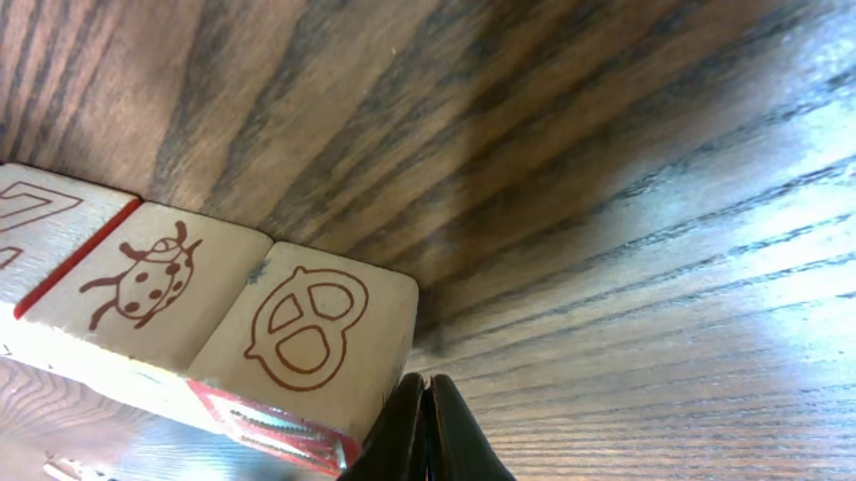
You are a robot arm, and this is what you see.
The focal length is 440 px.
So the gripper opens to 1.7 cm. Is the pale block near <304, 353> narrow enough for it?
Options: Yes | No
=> No
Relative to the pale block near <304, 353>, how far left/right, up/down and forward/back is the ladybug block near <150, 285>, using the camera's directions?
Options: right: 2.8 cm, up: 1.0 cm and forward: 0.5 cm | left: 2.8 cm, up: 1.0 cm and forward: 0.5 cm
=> left: 2.8 cm, up: 1.0 cm and forward: 0.5 cm
